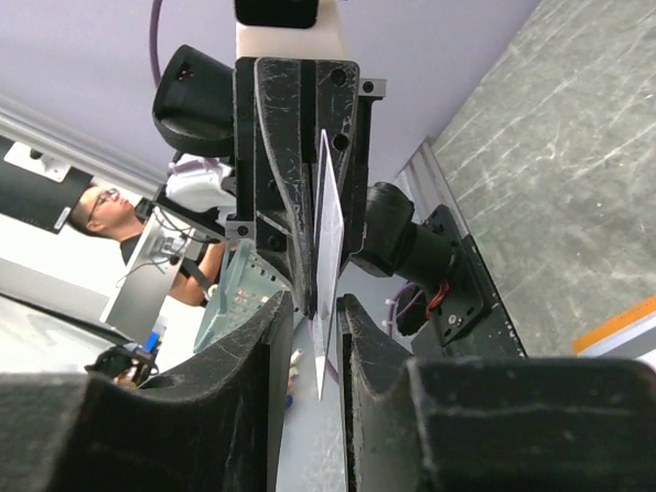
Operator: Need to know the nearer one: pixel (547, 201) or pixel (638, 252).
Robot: I'd say pixel (638, 252).
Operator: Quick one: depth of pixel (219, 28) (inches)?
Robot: 24.5 in.
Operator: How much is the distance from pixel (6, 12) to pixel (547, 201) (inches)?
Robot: About 30.3 in apart.
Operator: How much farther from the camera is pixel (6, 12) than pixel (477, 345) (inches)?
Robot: I'd say 8.5 in.
